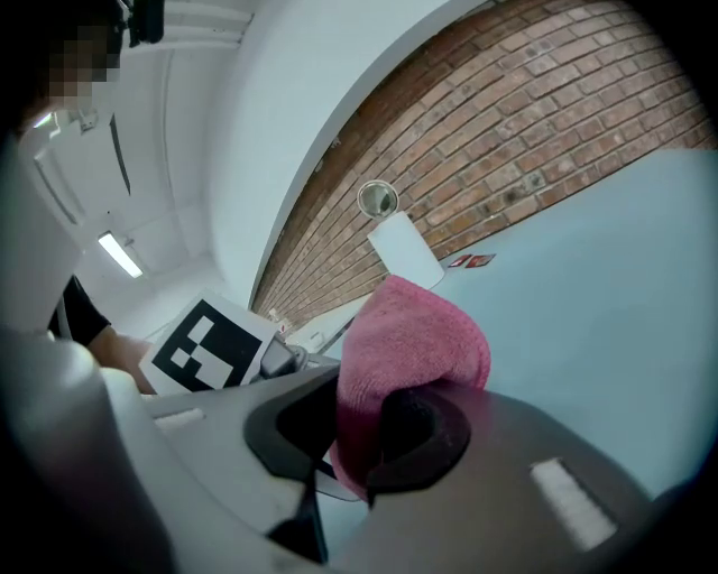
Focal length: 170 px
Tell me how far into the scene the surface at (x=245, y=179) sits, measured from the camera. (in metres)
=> 0.941 metres
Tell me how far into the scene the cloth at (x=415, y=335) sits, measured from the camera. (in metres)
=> 0.083 metres
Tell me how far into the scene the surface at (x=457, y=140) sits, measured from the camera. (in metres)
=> 0.396 metres
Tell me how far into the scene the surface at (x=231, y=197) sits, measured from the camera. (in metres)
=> 1.195 metres
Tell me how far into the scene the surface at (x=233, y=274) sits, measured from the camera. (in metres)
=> 2.225 metres
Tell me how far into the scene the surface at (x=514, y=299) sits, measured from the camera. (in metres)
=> 0.195 metres
